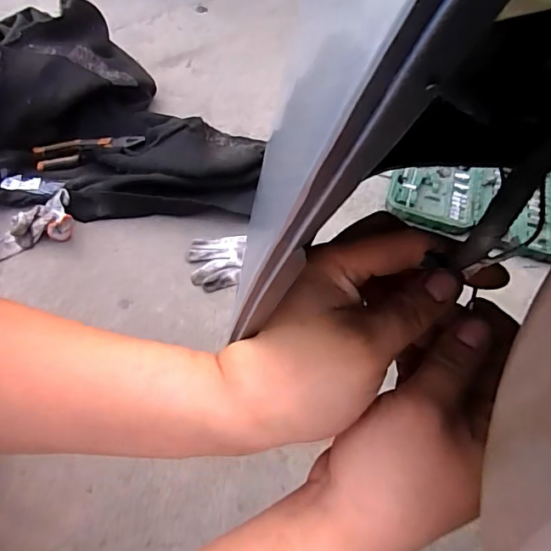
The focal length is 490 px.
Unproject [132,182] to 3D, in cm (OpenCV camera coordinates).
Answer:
(-24.9, -16.2, 82.9)

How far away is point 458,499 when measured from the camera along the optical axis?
0.231m

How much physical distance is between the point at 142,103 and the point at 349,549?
38.21 inches

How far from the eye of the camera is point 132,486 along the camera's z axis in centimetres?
59.2

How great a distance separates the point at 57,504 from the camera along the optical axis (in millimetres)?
570

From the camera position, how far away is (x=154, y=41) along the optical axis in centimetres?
128.7

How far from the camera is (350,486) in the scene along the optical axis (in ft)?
0.805

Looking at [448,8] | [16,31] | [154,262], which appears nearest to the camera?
[448,8]

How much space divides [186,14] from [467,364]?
1.386m

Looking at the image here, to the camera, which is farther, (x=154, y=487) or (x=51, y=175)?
(x=51, y=175)

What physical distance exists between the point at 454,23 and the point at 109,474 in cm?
64.1

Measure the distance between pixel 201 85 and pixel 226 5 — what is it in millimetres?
405

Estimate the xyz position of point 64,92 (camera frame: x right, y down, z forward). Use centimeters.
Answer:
(-38.0, -32.8, 84.4)

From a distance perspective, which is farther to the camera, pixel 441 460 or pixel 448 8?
pixel 441 460

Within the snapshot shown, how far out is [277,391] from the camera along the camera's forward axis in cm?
23.7

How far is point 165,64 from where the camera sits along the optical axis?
3.921 feet

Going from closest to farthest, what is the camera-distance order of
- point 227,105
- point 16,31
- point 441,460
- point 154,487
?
point 441,460, point 154,487, point 16,31, point 227,105

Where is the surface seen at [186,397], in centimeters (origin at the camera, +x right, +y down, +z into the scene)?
(-4.6, 6.2, 24.7)

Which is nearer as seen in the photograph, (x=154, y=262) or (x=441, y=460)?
(x=441, y=460)

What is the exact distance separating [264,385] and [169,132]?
774 millimetres

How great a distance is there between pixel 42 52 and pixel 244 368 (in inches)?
34.28

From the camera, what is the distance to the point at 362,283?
271 millimetres

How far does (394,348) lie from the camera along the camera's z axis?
24.2 centimetres
